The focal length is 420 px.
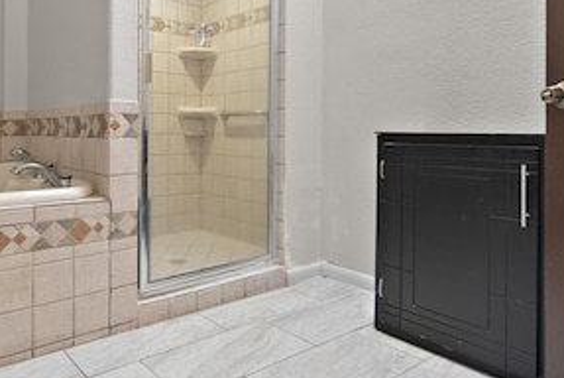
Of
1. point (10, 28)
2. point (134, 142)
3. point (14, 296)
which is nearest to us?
point (14, 296)

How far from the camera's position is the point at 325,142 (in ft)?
7.86

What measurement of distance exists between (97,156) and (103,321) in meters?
0.64

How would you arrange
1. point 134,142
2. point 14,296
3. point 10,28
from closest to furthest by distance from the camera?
point 14,296
point 134,142
point 10,28

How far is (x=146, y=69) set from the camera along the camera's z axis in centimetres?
167

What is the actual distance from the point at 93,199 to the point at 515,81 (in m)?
1.69

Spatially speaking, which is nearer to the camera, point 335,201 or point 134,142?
point 134,142

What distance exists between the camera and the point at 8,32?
2.04 metres

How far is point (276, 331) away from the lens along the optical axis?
1.76 m

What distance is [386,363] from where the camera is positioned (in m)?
1.60

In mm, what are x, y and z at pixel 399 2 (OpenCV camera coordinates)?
(525, -890, 2005)

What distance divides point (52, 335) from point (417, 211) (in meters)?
1.41

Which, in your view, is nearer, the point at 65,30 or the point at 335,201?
the point at 65,30

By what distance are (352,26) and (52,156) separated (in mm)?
1657

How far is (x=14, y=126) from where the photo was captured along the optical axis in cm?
215

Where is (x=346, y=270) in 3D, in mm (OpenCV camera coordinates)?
(294, 398, 2360)

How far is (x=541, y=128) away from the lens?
1.74 meters

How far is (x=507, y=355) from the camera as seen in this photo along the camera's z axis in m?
1.54

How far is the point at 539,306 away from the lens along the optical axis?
1468 millimetres

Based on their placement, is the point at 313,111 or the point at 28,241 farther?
the point at 313,111

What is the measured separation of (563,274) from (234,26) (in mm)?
1757

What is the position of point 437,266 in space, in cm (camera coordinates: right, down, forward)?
(52, 26, 168)

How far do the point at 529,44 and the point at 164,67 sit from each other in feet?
4.84
